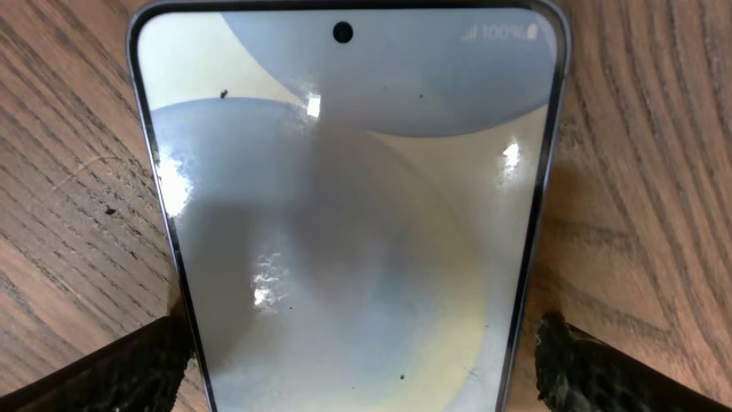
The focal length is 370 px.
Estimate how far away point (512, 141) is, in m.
0.07
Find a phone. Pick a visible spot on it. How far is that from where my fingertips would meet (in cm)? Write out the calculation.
Where the fingertips would meet: at (363, 338), depth: about 9.5 cm
Phone: at (349, 119), depth: about 6.7 cm
Forward = object depth - fingertip depth = 6.7 - 9.5 = -2.8 cm
Right of the fingertips: about -0.2 cm
Down from the fingertips: about -4.9 cm
Distance = sqrt(forward^2 + right^2 + down^2) = sqrt((-2.8)^2 + (-0.2)^2 + (-4.9)^2) = 5.6 cm
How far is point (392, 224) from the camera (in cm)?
7.5
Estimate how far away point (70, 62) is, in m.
0.07
